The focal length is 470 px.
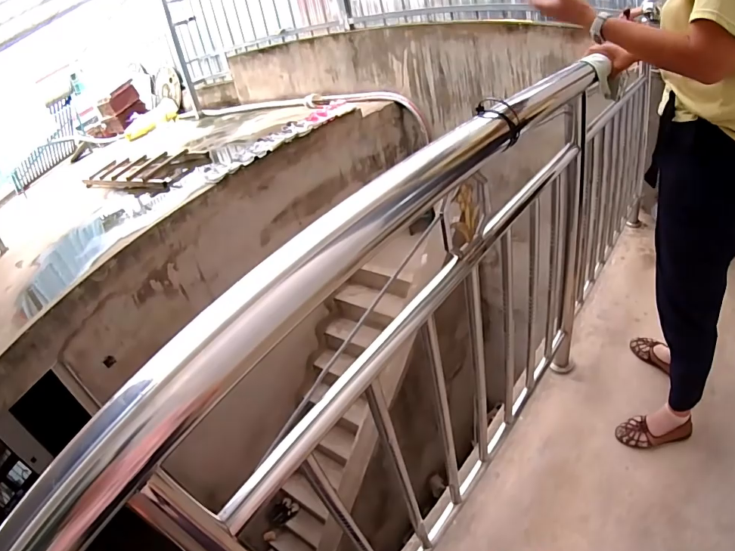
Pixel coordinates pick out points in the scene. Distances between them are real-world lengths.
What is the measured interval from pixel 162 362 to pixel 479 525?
1.01 metres

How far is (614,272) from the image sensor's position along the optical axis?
178.5 centimetres

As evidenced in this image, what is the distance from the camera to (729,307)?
53.99 inches

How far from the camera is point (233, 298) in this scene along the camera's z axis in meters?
0.36

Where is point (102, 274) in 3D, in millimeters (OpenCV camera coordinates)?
(-1597, -78, 2507)

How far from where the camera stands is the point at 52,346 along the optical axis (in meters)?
2.22

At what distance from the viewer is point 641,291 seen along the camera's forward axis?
164.3 cm

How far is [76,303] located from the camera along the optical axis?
2348 mm

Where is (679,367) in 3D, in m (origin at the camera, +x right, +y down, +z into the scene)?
(0.788, 0.201, 0.973)

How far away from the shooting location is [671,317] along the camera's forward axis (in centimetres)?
91.9

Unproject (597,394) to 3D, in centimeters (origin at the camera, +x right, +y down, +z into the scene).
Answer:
(70.2, 34.3, 126.6)

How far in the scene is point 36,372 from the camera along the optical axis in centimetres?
222.4

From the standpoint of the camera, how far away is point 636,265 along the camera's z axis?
1783 mm
